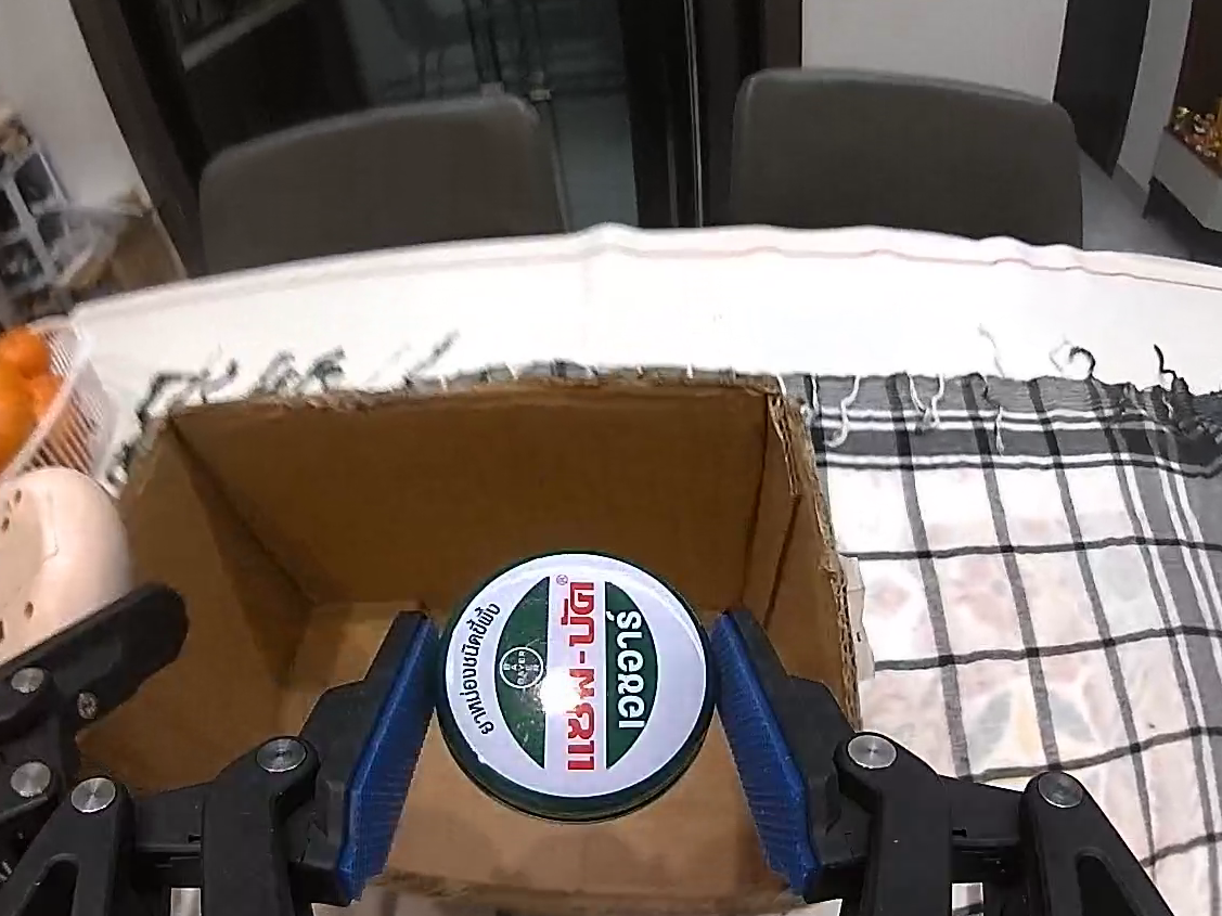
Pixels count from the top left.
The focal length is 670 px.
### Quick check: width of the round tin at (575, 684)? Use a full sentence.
For the round tin at (575, 684), the width is 4.5 cm.

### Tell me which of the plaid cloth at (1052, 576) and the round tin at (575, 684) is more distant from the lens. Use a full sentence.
Comparing the round tin at (575, 684) and the plaid cloth at (1052, 576), the more distant object is the plaid cloth.

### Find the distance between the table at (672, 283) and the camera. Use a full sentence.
The table at (672, 283) lies at roughly 48.0 cm from the camera.

